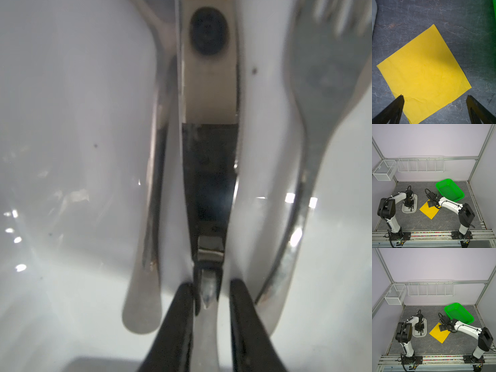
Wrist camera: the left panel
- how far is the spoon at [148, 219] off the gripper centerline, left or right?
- 19 mm to the left
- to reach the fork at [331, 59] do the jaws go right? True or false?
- True
